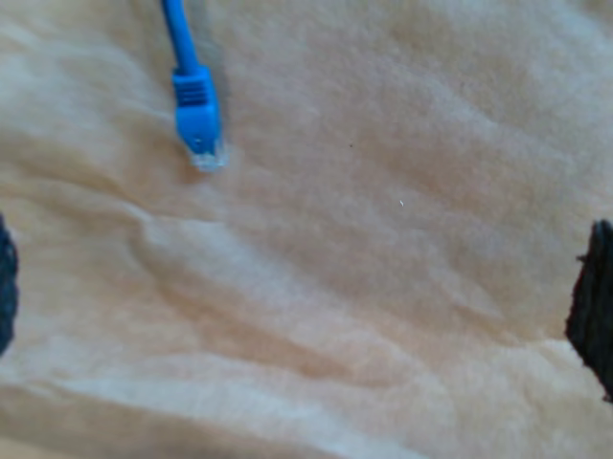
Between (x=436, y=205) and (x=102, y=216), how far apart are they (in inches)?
5.14

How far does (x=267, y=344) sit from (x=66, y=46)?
0.14 m

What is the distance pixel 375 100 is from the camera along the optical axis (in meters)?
0.22

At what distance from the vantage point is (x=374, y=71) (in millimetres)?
215

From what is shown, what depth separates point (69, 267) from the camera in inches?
8.93

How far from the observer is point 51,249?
229 mm

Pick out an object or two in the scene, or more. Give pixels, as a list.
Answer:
- thin bright-blue Ethernet cable (197, 105)

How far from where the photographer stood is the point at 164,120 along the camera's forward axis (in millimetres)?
217

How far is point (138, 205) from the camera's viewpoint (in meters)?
0.23

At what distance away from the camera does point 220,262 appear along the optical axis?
0.766ft

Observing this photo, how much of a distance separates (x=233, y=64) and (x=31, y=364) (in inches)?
5.63

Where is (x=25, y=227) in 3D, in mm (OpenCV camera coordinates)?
(-108, 0, 221)

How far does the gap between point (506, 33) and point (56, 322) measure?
20.7 centimetres

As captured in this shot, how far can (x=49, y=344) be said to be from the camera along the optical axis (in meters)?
0.24

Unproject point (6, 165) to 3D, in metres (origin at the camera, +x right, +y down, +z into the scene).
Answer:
(-0.110, -0.022, 0.210)
